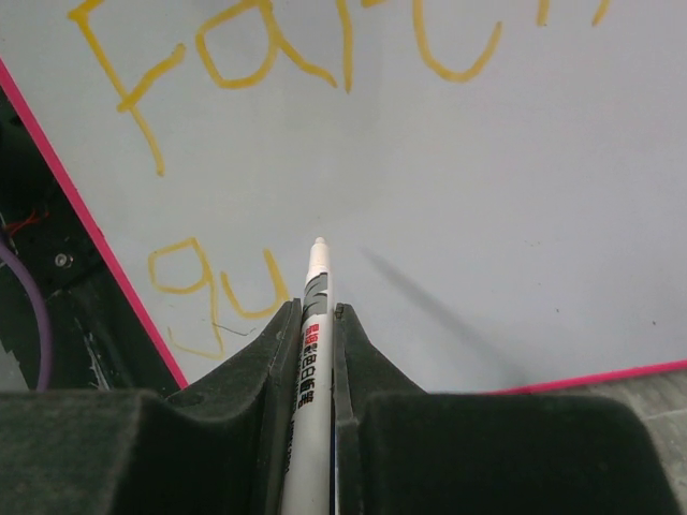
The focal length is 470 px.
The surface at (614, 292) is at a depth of 23.7 centimeters.
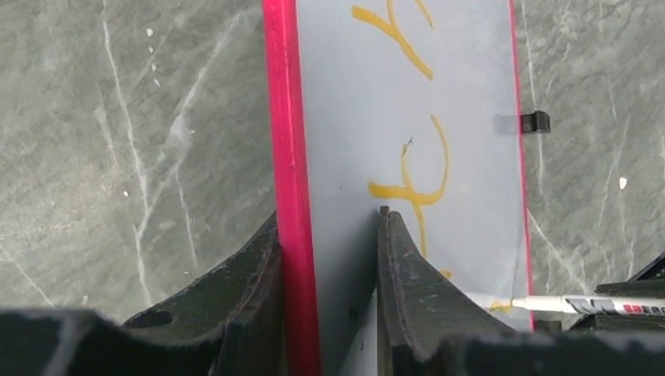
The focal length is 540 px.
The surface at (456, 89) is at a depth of 22.5 centimeters.
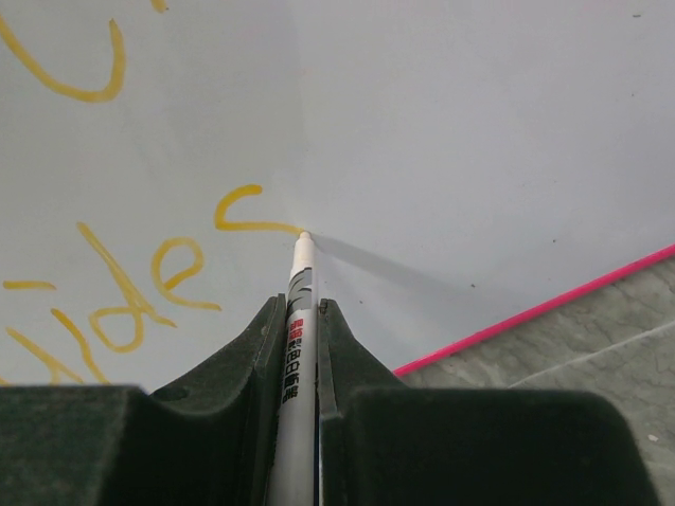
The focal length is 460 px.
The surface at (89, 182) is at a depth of 16.0 centimeters.
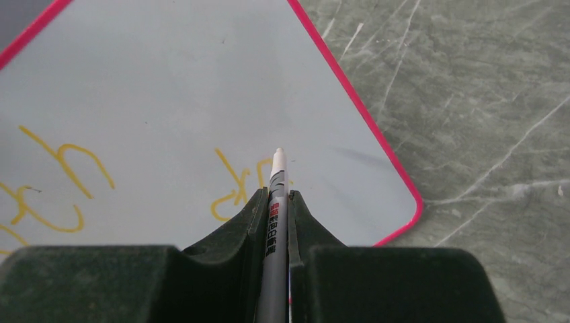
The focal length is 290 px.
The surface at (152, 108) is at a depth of 20.6 centimeters.
